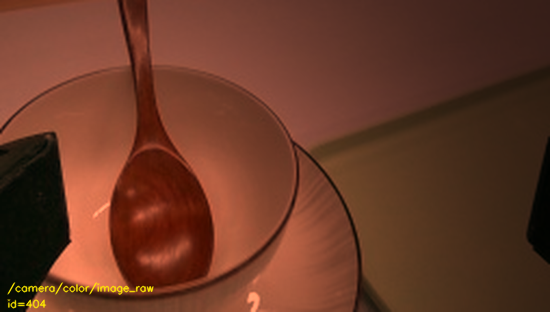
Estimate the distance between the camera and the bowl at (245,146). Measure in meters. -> 0.208 m
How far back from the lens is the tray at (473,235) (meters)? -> 0.267 m
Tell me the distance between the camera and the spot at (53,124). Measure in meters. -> 0.194 m
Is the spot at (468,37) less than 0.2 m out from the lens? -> No
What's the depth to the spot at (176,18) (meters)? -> 0.383 m
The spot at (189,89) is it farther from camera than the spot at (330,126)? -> No
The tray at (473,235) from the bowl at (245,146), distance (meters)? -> 0.144 m
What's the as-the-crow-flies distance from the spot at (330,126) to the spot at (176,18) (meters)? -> 0.166 m
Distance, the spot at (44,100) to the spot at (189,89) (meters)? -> 0.062 m
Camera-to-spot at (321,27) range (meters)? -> 0.406 m
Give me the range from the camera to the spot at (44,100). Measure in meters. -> 0.191 m
